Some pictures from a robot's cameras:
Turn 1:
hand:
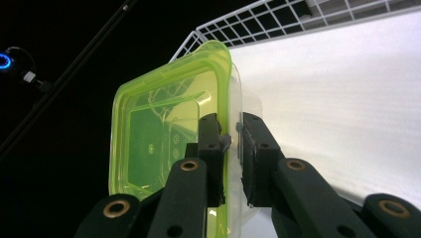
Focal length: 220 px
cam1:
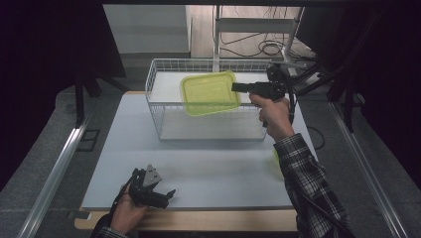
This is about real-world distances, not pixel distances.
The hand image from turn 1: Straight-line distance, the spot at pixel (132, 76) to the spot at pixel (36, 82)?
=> About 0.412 metres
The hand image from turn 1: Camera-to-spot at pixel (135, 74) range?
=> About 1.151 metres
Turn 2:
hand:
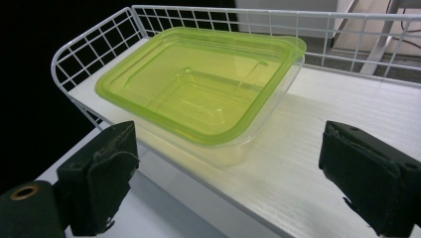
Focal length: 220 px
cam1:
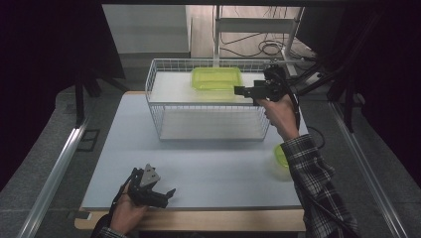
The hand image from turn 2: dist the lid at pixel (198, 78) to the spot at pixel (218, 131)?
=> About 0.076 metres
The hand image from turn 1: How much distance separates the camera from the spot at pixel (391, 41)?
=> About 0.169 metres
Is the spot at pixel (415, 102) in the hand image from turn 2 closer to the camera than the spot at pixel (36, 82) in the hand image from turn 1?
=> Yes
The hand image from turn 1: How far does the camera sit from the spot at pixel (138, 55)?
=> About 1.137 metres
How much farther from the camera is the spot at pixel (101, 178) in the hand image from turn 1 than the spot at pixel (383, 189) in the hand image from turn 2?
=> 1.089 metres
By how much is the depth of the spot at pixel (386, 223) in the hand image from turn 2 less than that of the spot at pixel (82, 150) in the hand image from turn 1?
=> 1.020 metres
